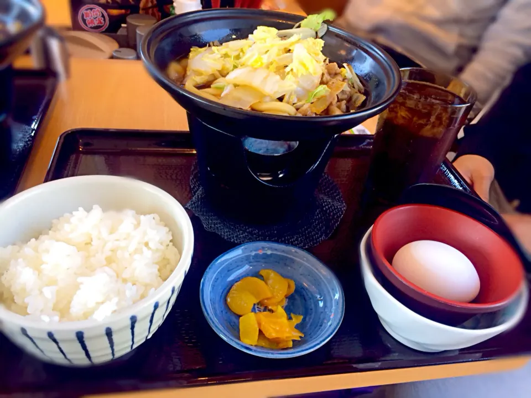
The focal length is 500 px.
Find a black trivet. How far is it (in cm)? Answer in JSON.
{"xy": [279, 231], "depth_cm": 38.6}
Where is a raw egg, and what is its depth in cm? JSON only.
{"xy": [438, 270], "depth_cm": 31.8}
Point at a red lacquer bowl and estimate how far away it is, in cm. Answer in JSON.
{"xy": [459, 237], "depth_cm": 34.3}
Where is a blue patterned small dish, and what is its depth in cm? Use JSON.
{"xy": [302, 301], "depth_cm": 33.8}
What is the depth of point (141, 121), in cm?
50.0
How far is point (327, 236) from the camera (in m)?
0.385
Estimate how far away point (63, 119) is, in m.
0.478
